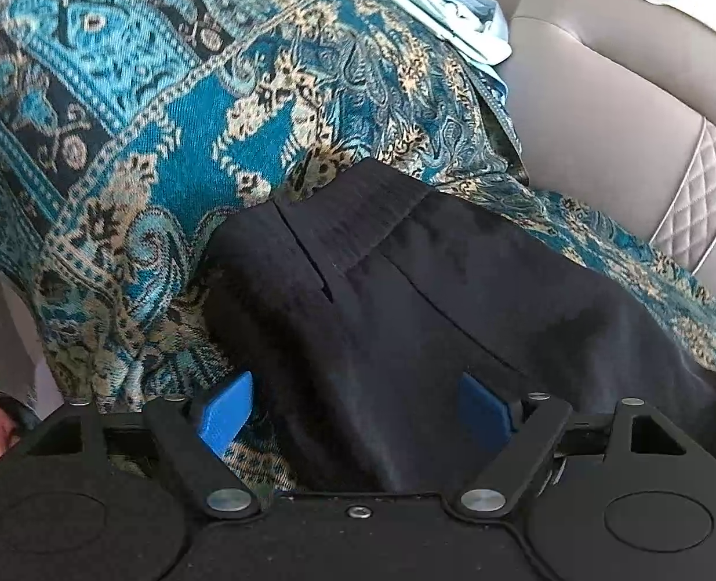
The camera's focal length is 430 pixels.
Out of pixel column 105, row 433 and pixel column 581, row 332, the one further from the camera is pixel column 581, row 332.
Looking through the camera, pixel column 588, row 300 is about 21.7 cm away.
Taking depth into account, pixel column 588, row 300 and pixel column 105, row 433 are 23.0 cm apart.
